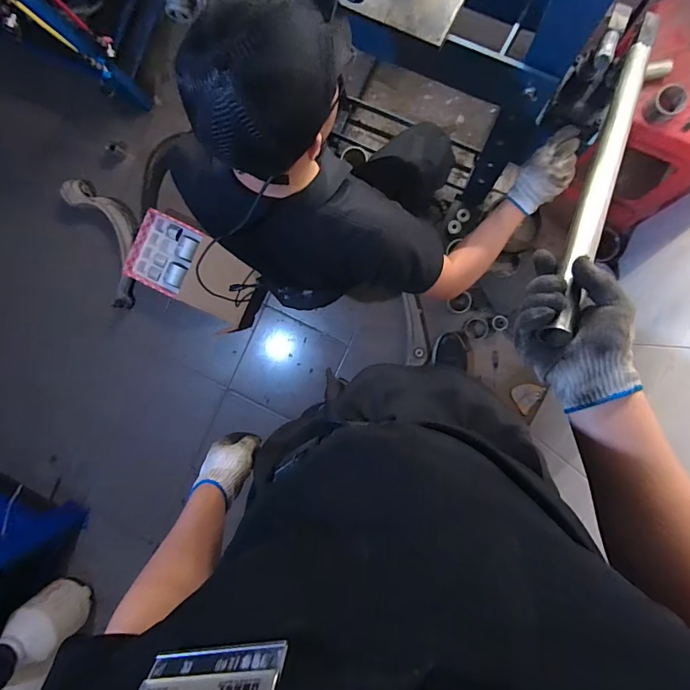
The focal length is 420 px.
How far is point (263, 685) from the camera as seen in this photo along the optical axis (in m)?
0.175

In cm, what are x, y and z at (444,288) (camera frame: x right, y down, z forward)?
(19.3, -11.0, 81.4)

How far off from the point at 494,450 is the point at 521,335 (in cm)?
12.5

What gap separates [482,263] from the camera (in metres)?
0.817

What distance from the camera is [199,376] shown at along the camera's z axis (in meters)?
1.446

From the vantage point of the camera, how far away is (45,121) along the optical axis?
1339 millimetres

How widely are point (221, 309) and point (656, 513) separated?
121.4 centimetres

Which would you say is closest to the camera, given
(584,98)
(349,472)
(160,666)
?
(160,666)

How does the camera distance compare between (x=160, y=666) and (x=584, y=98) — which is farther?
(x=584, y=98)

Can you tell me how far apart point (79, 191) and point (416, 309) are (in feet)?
3.802

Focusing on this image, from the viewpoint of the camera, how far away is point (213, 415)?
1449 millimetres

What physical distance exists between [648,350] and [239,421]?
115.4 cm

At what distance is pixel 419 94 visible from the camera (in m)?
1.241

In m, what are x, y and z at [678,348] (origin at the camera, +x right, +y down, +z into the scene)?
(0.599, 0.005, 0.750)

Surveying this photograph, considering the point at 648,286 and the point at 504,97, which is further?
the point at 648,286

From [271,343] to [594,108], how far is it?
102.6cm

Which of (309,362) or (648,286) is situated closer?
(648,286)

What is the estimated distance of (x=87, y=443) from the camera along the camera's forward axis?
60.26 inches

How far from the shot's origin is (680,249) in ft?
3.083

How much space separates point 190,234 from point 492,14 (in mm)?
987

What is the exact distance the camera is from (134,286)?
1377mm

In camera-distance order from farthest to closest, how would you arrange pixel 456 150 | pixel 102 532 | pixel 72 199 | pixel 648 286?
pixel 102 532 > pixel 72 199 > pixel 456 150 > pixel 648 286

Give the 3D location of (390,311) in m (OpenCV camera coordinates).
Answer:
(0.141, -0.106, 1.308)
